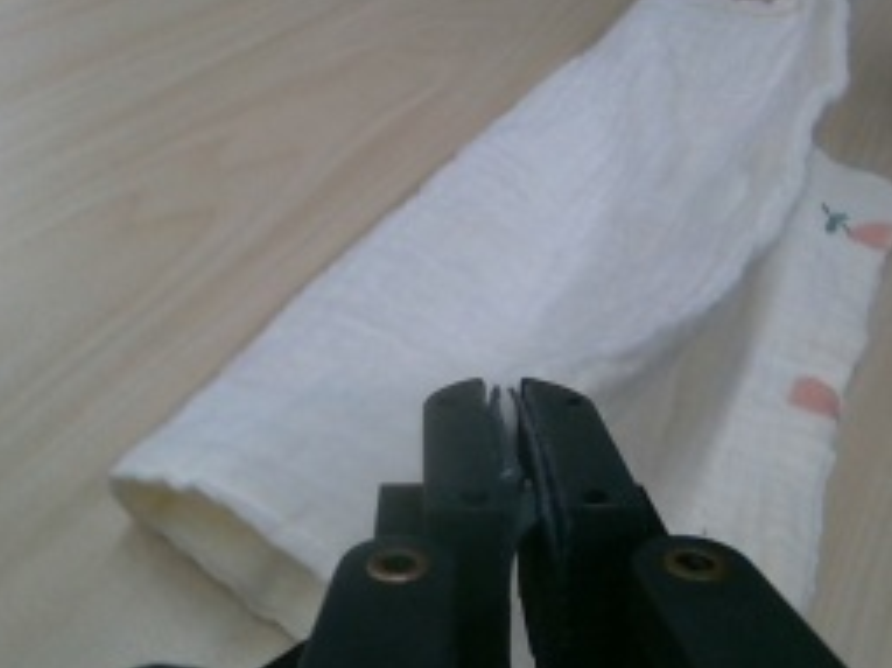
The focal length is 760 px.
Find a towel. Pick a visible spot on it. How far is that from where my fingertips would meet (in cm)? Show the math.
Where the fingertips would meet: at (495, 446), depth ≈ 11.4 cm
Towel: at (648, 190), depth ≈ 23.2 cm
Forward = object depth - fingertip depth = 23.2 - 11.4 = 11.8 cm
Right of the fingertips ≈ 5.7 cm
Down from the fingertips ≈ -7.0 cm
Total distance = √(forward² + right² + down²) = √(11.8² + 5.7² + (-7.0)²) = 14.9 cm
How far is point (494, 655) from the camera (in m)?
0.079
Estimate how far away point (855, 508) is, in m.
0.208
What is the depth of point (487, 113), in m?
0.285
